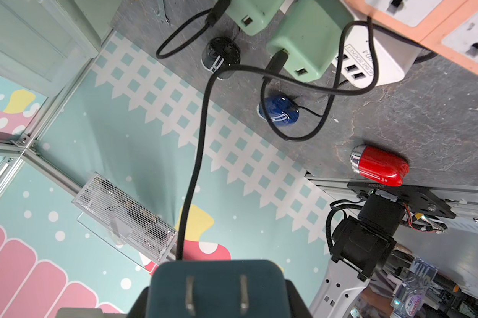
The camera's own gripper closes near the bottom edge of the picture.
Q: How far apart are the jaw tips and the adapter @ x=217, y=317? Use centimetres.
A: ~2.4 centimetres
